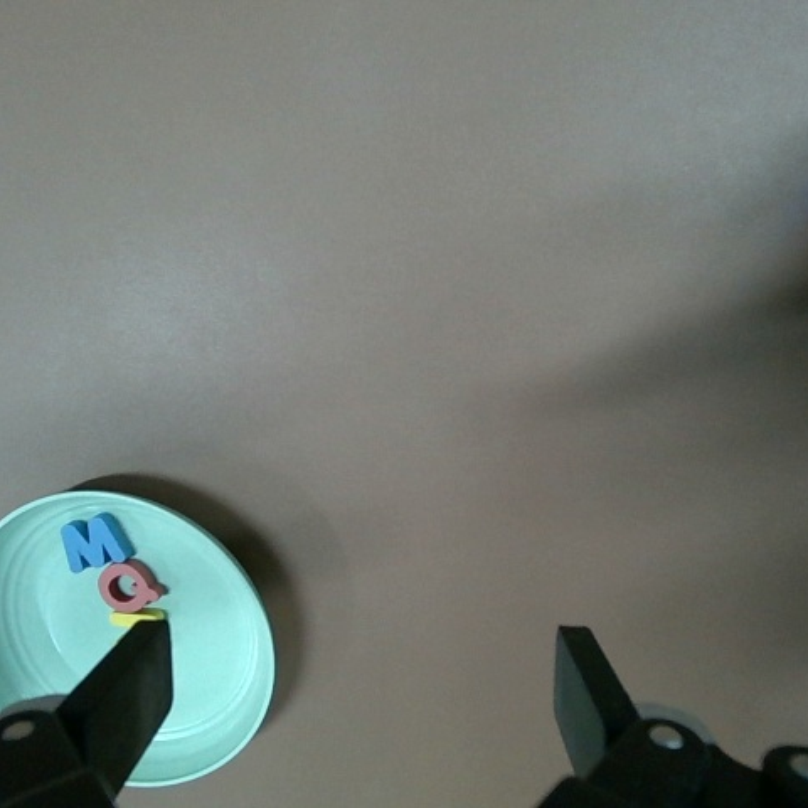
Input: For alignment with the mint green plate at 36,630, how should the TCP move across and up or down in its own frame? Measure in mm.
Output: Shift 229 millimeters left and 101 millimeters down.
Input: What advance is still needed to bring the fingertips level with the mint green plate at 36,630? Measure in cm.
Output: 24.5 centimeters along the approach axis.
